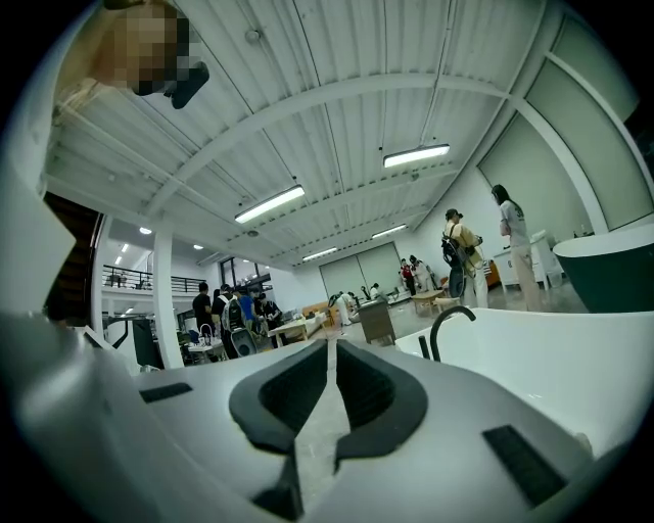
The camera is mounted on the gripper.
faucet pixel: (433, 338)
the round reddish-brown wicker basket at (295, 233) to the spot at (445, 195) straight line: no round reddish-brown wicker basket in this image
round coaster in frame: no
